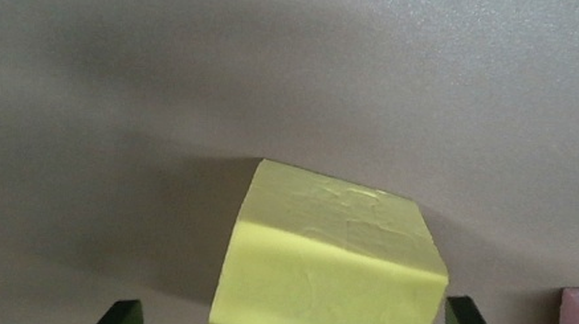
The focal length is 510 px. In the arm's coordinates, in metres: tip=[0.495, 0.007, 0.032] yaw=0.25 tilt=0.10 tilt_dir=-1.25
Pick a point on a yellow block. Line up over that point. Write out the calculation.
Yellow block: at (326, 307)
Spot straight below the gripper: (295, 304)
Offset right in the picture ≈ 0.010 m
Offset up in the picture ≈ 0.014 m
Picture right, in the arm's axes = (cos(yaw), sin(yaw)) = (cos(0.25), sin(0.25)) = (0.969, 0.247)
Picture up, in the arm's axes = (-sin(yaw), cos(yaw)) = (-0.247, 0.969)
Move = offset right · picture right + offset up · picture up = 0.010 · (0.969, 0.247) + 0.014 · (-0.247, 0.969) = (0.006, 0.016) m
Target = tip + move = (0.495, 0.007) + (0.006, 0.016) = (0.501, 0.023) m
Distance to move = √(0.006² + 0.016²) = 0.017 m
Lined up to begin with (within 0.02 m)? 0.017 < 0.02, so yes
